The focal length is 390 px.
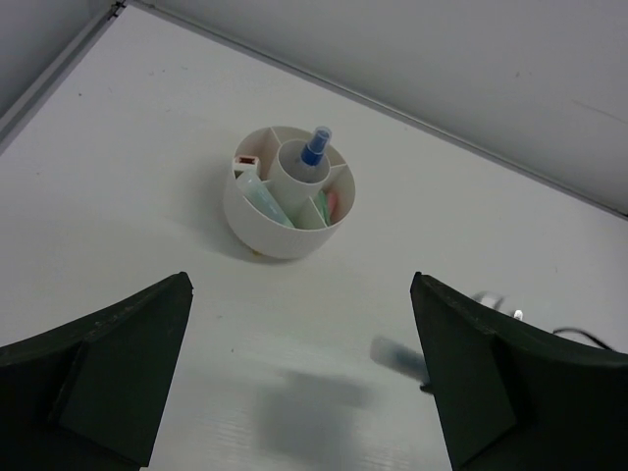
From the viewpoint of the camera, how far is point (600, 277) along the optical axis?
2.294ft

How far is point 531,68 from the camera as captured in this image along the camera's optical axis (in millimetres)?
692

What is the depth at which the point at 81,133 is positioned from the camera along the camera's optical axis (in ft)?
1.551

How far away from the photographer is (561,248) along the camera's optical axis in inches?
27.61

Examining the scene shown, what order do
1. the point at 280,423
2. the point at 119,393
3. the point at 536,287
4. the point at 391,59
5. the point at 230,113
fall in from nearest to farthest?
the point at 119,393 → the point at 280,423 → the point at 230,113 → the point at 536,287 → the point at 391,59

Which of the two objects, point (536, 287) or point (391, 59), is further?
point (391, 59)

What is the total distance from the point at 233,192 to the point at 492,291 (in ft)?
1.373

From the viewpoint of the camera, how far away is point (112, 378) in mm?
93

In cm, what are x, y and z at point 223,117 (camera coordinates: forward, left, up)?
(56.8, 14.0, 17.6)

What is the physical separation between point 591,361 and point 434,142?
2.349 ft

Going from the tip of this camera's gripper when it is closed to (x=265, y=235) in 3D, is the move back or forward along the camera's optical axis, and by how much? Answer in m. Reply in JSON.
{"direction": "forward", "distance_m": 0.271}

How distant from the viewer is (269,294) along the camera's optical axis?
455mm

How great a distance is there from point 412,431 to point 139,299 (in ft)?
1.346

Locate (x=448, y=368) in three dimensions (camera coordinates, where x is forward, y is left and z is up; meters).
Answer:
(0.110, -0.038, -0.038)

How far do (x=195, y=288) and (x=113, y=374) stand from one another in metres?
0.346

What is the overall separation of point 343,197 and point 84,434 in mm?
418

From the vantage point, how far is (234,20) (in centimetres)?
68.7

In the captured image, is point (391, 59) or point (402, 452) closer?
point (402, 452)

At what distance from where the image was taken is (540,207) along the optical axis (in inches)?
29.29

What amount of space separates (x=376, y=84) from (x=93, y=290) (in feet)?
2.021

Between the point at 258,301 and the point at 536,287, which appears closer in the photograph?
the point at 258,301

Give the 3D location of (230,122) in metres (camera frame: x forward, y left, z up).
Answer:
(0.568, 0.130, 0.169)

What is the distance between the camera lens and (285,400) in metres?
0.402

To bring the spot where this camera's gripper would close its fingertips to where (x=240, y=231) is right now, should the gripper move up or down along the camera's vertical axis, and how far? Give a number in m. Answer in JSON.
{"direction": "up", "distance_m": 0.024}

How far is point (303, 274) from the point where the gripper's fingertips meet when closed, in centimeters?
33.7

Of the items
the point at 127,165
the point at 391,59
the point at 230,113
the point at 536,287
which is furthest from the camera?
the point at 391,59

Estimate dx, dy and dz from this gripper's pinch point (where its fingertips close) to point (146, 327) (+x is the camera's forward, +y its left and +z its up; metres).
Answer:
(-0.037, 0.043, -0.008)
